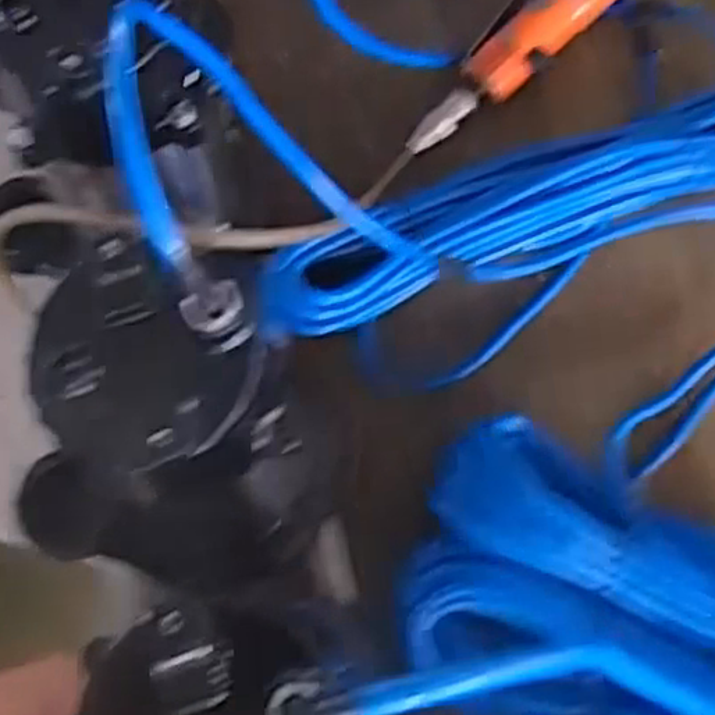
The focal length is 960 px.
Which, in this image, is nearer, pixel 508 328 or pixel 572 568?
pixel 572 568

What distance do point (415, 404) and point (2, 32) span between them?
0.313m

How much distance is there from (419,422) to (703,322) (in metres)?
0.184

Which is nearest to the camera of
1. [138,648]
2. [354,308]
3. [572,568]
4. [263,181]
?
[138,648]

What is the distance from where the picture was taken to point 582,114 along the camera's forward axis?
668 mm

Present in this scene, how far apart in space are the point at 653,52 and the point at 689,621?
376 millimetres

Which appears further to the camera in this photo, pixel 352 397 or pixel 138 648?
pixel 352 397

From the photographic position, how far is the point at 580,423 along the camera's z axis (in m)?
0.585

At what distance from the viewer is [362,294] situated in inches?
21.72

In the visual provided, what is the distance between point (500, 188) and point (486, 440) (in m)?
0.153

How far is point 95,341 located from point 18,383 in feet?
3.741

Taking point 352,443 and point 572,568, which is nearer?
point 572,568

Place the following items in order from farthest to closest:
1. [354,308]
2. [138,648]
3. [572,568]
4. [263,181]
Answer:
[263,181]
[354,308]
[572,568]
[138,648]

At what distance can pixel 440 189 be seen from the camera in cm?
57.6

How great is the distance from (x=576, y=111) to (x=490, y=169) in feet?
0.427

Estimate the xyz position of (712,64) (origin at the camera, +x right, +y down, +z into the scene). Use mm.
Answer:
(246, -202, 643)

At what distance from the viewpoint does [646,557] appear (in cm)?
50.7

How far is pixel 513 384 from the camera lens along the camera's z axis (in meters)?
0.585

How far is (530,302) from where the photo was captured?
58.6cm

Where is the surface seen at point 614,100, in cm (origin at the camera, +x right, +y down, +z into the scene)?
(18.2, -18.2, 66.3)

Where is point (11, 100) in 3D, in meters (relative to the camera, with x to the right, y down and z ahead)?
(-0.155, -0.115, 0.414)

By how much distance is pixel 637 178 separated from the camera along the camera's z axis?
0.577 m

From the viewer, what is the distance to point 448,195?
22.61 inches
